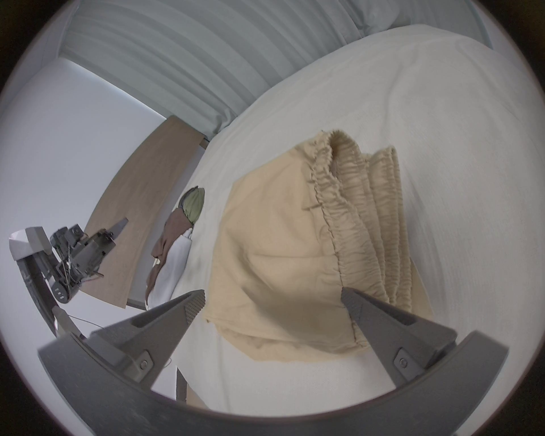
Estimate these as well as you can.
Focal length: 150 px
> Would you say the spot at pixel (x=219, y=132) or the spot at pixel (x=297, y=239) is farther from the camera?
the spot at pixel (x=219, y=132)
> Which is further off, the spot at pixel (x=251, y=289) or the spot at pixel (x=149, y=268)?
the spot at pixel (x=149, y=268)
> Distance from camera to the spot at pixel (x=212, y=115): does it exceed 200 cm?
nope
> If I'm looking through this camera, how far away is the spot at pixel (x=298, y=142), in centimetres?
26.0 cm
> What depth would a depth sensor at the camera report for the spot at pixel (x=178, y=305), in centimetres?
6.2 cm
